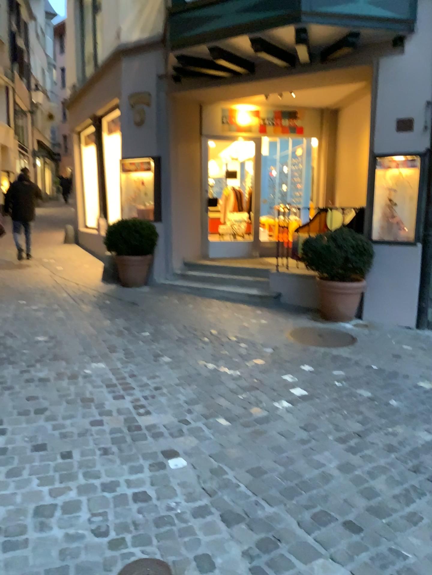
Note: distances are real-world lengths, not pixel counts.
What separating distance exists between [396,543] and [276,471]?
2.08ft

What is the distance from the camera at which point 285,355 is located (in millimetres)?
4180

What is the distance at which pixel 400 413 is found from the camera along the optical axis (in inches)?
122

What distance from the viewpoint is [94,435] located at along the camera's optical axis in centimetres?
266

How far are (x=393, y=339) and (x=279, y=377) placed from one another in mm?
1714

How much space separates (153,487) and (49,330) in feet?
9.20

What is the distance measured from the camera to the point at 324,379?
3641 mm

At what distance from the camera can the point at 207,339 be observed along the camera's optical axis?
4516 millimetres

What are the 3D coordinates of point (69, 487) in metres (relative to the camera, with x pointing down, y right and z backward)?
(0.94, -0.66, -2.17)

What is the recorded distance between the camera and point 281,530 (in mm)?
1938

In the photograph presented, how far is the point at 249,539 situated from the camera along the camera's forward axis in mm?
1886

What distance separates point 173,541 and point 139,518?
193 mm

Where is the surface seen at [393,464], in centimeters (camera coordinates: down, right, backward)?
(96, 93, -247)

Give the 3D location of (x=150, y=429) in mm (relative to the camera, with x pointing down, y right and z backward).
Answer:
(862, -375, -2766)

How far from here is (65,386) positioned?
130 inches

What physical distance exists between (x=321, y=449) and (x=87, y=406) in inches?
57.5

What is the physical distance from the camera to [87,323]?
16.1 ft
